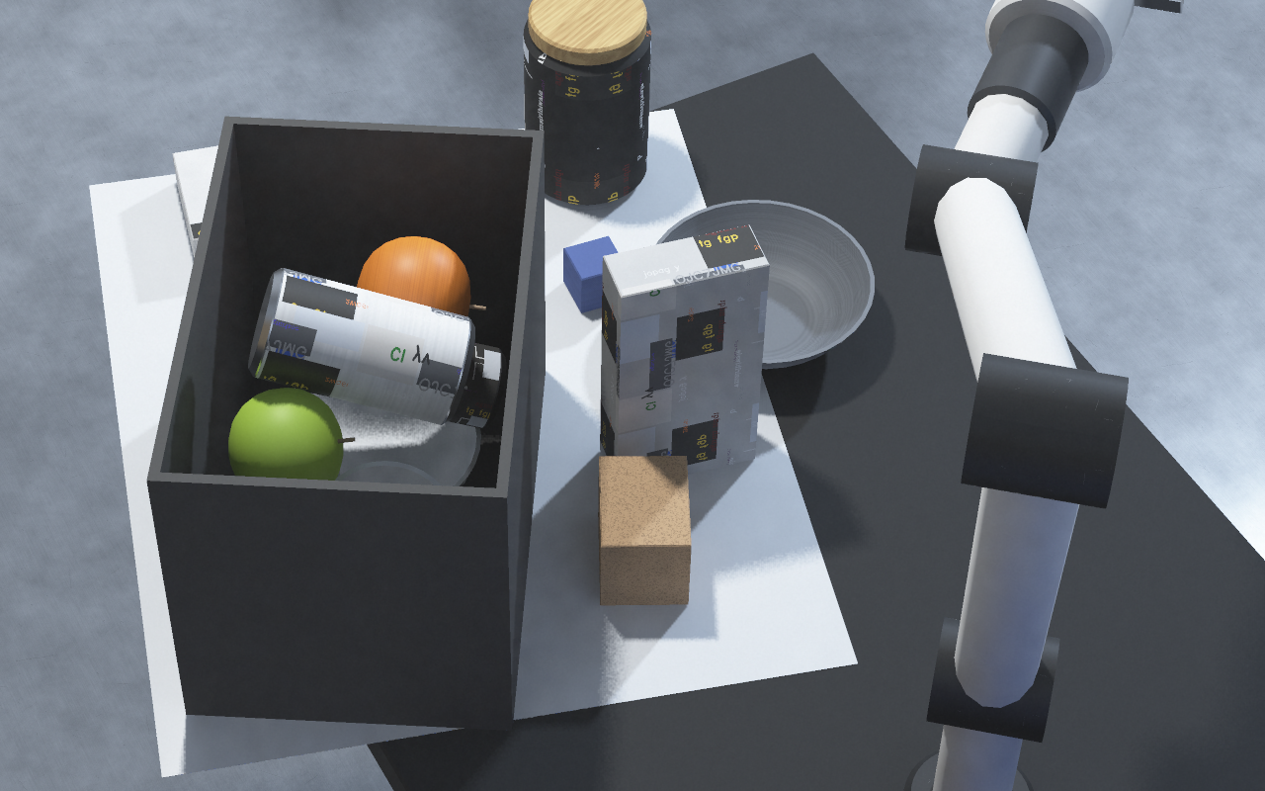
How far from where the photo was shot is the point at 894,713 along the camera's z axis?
1.732 meters

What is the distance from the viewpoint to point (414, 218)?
1.809m

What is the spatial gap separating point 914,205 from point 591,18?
467mm

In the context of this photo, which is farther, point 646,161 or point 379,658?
point 646,161

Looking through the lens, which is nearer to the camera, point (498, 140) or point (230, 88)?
point (498, 140)

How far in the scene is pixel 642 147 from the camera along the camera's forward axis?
201.5cm

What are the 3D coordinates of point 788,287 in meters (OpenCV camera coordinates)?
(0.109, -0.076, 1.971)

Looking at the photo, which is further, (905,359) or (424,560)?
(905,359)

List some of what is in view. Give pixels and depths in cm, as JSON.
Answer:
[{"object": "can", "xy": [362, 346], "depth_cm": 162.4}]

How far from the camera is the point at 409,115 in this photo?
3.126 meters

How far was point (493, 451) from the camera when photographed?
186.6 cm

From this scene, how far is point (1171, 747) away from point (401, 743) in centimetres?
46.9

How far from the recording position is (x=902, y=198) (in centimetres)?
204.1

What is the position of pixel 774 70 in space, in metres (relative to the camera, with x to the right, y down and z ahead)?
(0.107, -0.246, 2.132)

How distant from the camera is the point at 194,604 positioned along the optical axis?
5.380 ft

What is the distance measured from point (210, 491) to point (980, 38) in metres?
1.844

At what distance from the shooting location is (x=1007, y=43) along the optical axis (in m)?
1.621

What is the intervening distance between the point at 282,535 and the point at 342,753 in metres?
0.993
